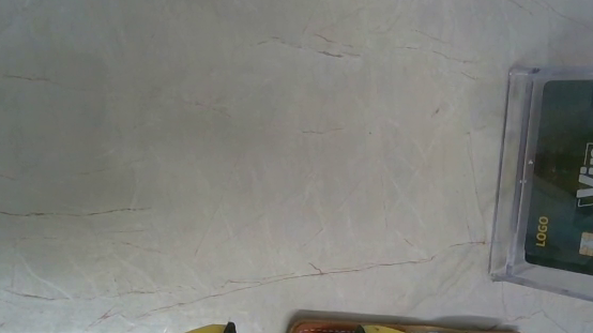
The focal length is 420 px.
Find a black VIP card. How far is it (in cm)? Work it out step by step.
Pixel: (584, 112)
Endpoints: (582, 80), (582, 272)
Size in the image = 272 - 80 = 192 px
Actual size: about 8.5 cm
Depth = focal length * actual size / size in the image = 420 * 8.5 / 192 = 18.6 cm
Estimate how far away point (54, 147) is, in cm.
10.9
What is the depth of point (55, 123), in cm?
10.8
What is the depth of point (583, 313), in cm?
27.8
